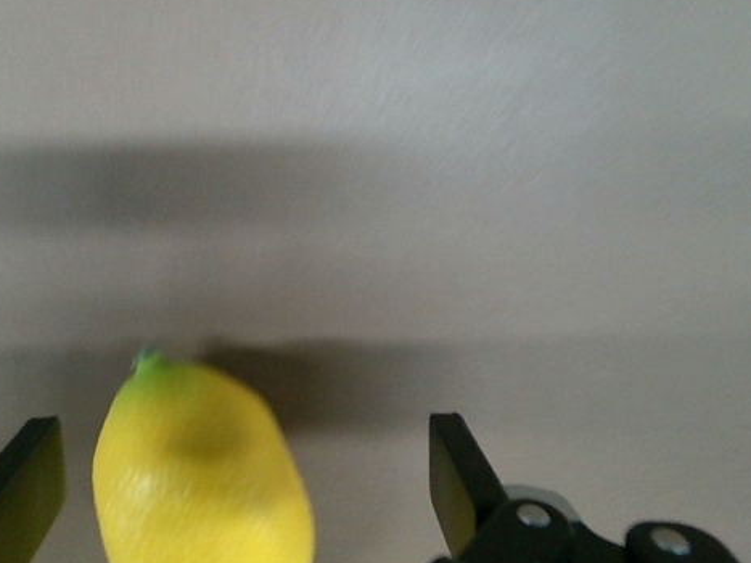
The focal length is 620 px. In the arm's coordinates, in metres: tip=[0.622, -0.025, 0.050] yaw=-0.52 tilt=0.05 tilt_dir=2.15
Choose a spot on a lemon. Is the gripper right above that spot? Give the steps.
Lemon: at (200, 493)
Where the gripper would land: (253, 395)
Offset right in the image: about -0.012 m
Offset up in the image: about -0.015 m
Image right, in the arm's axes = (cos(yaw), sin(yaw)) = (cos(-0.52), sin(-0.52)) = (0.868, -0.497)
Image up, in the arm's axes = (-sin(yaw), cos(yaw)) = (0.497, 0.868)
Move = offset right * image right + offset up * image up = -0.012 * (0.868, -0.497) + (-0.015) * (0.497, 0.868) = (-0.018, -0.007) m
Target = tip + move = (0.622, -0.025) + (-0.018, -0.007) = (0.604, -0.032) m
Length of the move = sqrt((-0.018)^2 + (-0.007)^2) = 0.019 m
Lined up (within 0.02 m)? 0.019 < 0.02, so yes
